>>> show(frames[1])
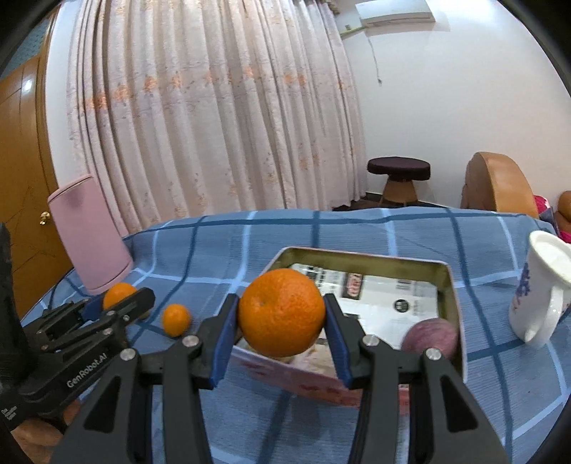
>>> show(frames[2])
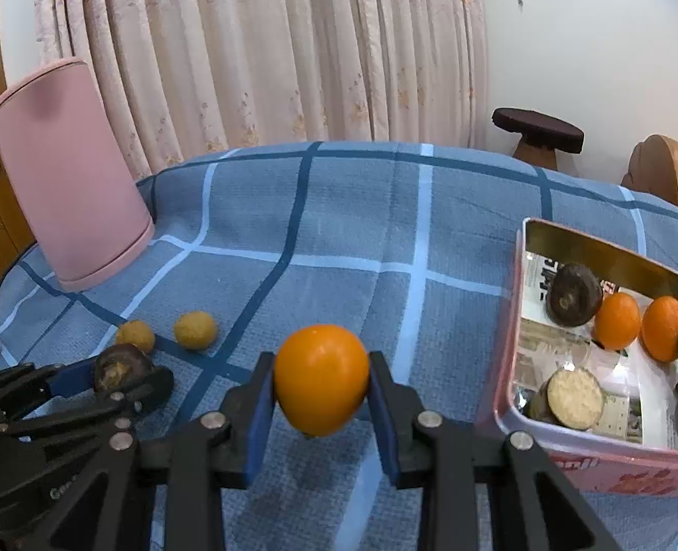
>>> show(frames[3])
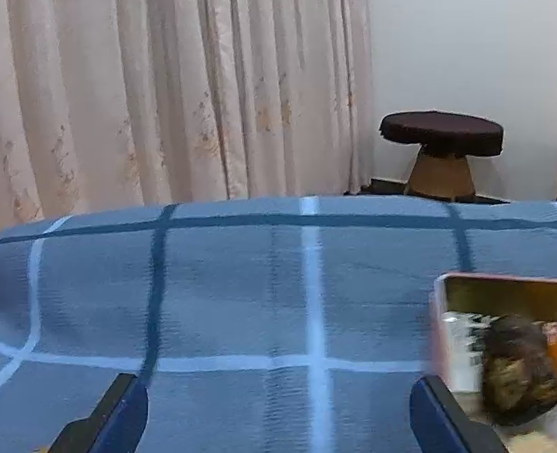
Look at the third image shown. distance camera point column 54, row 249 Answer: 29.0 cm
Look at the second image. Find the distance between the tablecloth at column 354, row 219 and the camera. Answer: 24.6 cm
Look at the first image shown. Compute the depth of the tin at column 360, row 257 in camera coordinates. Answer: 23.3 cm
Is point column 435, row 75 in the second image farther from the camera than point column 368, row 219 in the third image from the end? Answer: yes
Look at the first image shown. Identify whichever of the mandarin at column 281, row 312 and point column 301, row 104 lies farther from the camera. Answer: point column 301, row 104
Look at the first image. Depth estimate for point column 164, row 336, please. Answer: 22.6 cm
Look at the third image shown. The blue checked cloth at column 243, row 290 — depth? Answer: 27.0 cm
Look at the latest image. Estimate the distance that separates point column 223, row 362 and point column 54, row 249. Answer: 16.1 cm
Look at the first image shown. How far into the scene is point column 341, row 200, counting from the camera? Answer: 214.0 cm
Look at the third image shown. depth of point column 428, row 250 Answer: 27.0 cm
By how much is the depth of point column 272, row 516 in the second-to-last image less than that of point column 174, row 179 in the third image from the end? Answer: 87.1 cm
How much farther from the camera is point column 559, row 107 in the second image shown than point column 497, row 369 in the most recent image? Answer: 141.3 cm
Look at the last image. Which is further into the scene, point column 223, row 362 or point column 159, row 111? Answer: point column 159, row 111
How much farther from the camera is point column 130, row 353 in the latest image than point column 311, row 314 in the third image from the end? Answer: 15.2 cm
